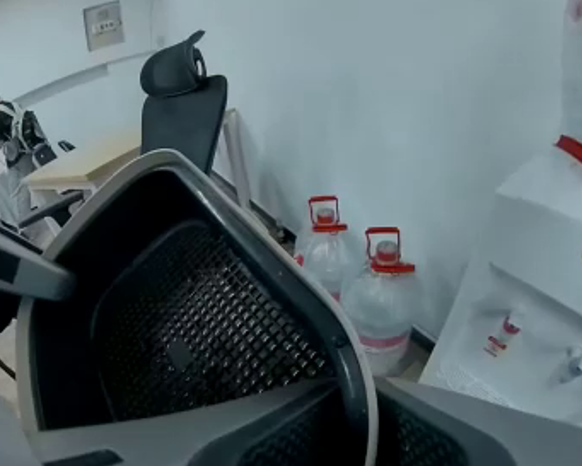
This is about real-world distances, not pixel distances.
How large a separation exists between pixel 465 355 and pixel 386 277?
0.311 m

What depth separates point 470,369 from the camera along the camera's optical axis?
381mm

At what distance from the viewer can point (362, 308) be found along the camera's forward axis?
0.702m

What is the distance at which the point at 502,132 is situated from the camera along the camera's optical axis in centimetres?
40.5

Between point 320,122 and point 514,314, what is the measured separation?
2.936ft

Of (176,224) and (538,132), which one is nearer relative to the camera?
(176,224)

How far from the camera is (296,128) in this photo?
1104 mm

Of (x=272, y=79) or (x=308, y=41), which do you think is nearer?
(x=308, y=41)

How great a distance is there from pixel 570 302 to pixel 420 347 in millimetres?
826

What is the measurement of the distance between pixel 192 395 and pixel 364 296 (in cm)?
61.6

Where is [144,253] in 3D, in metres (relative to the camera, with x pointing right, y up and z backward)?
(-0.127, -0.016, -0.217)

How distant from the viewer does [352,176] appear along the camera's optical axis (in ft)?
2.956

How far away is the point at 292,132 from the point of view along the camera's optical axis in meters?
1.141

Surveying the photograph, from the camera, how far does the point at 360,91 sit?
2.357ft

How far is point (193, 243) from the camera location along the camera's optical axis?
0.197m

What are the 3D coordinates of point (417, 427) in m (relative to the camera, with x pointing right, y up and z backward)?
(0.035, -0.060, -0.059)

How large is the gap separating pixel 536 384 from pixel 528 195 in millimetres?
330

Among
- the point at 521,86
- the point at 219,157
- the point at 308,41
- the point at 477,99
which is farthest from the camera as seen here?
the point at 219,157

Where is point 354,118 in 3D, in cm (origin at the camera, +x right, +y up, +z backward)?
(19.1, 37.5, -78.4)

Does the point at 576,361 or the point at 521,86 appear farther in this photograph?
the point at 521,86

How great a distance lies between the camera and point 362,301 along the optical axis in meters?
0.700

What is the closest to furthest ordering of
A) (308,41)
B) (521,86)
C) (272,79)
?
1. (521,86)
2. (308,41)
3. (272,79)

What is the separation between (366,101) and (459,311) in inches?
25.62
